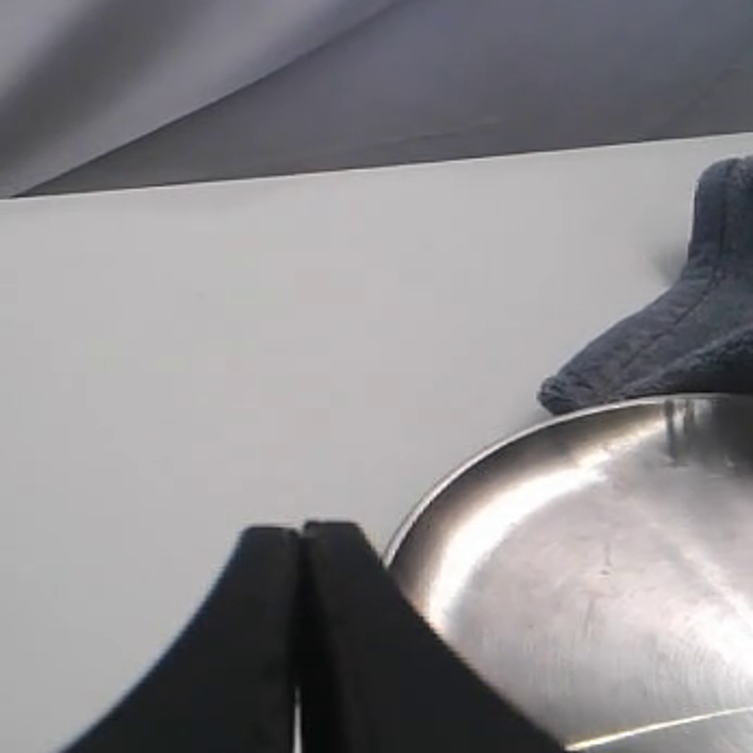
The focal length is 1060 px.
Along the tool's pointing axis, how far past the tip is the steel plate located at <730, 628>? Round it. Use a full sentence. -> Looking down the gripper's axis, the fingertips are behind the steel plate located at <730, 628> by 0.18 m.
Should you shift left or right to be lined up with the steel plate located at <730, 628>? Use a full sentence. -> Relative to the end effector, the steel plate located at <730, 628> falls on the right.
